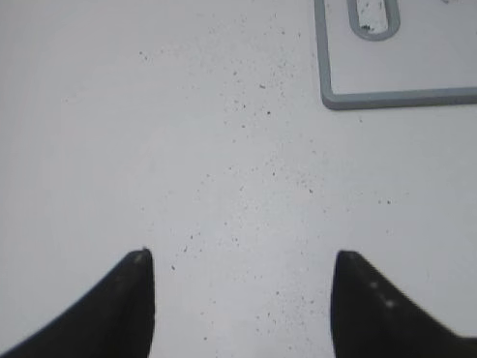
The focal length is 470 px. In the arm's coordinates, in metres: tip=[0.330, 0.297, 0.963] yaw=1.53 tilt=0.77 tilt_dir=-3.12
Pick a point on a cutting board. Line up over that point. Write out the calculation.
Cutting board: pixel (428, 43)
Where the gripper would land: (257, 338)
Error right in the picture ≈ 0.140 m
Error up in the picture ≈ 0.222 m
Picture right, in the arm's axes = (cos(yaw), sin(yaw)) = (cos(1.53), sin(1.53)) = (0.041, 0.999)
Picture up, in the arm's axes = (-sin(yaw), cos(yaw)) = (-0.999, 0.041)
Move = error right × picture right + error up × picture up = 0.140 × (0.041, 0.999) + 0.222 × (-0.999, 0.041) = (-0.216, 0.149) m
Target = tip + move = (0.330, 0.297) + (-0.216, 0.149) = (0.114, 0.446) m
Length of the move = √((-0.216)² + 0.149²) = 0.262 m
Lined up to begin with (within 0.02 m)? 0.262 ≥ 0.02, so no
